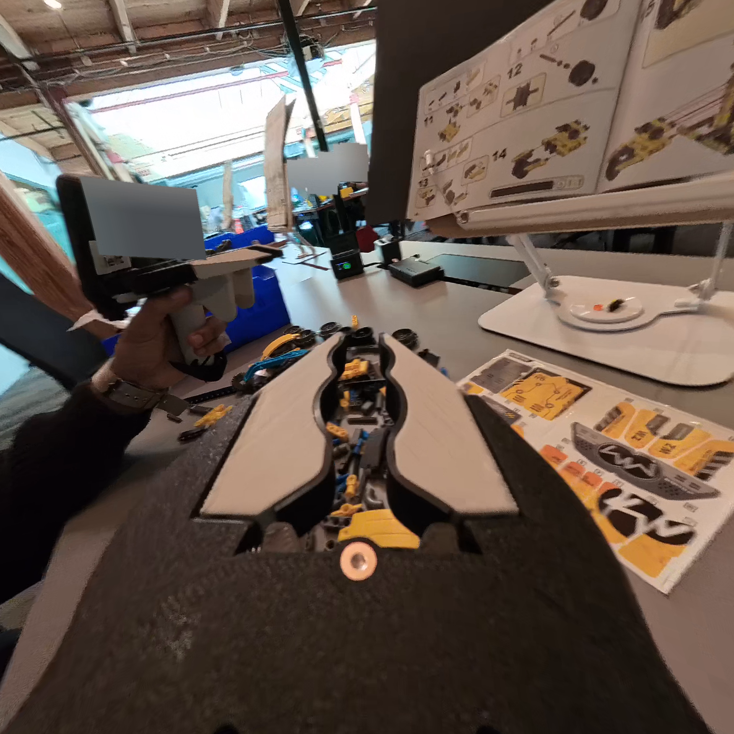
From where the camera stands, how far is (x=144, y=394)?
0.33 m

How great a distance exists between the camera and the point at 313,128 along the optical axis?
1.47 m

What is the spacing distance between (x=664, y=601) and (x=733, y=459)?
4.23 inches

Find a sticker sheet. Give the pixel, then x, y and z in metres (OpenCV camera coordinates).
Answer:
(595, 449), at (0.161, 0.058, 0.216)

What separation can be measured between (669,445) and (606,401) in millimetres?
50

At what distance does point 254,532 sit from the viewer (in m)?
0.06

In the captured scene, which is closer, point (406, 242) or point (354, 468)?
point (354, 468)

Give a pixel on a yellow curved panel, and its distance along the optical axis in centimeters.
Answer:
(377, 526), 19.7 centimeters

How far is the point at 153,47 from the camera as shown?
14.356 feet

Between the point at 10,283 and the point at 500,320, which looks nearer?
the point at 500,320

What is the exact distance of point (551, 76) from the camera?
0.22 m

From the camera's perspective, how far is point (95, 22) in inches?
156.09

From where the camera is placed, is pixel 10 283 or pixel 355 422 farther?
pixel 10 283

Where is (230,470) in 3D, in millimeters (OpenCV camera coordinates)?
(-32, 24, 72)

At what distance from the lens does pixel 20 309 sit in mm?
1051

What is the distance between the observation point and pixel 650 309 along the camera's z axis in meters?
0.32

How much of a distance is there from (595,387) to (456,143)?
0.839 ft

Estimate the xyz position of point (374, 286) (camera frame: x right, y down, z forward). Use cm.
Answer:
(1.6, -16.8, 64.1)

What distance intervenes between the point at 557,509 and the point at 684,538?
171 mm
